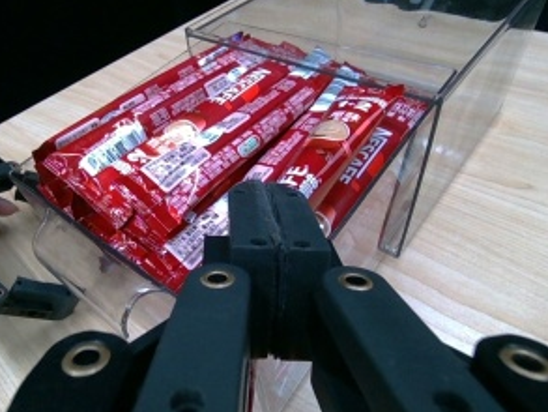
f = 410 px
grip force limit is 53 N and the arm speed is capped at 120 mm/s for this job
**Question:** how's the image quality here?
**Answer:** a bit grainy and soft

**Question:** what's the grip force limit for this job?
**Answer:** the grip force limit is 53 N.

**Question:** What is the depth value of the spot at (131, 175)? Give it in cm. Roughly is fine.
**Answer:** The distance from the camera to the spot at (131, 175) is 15 centimetres.

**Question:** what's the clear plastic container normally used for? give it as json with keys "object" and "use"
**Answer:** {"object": "clear plastic container", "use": "storing or displaying items"}

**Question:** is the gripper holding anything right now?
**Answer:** doesn't look like it, the jaws are closed

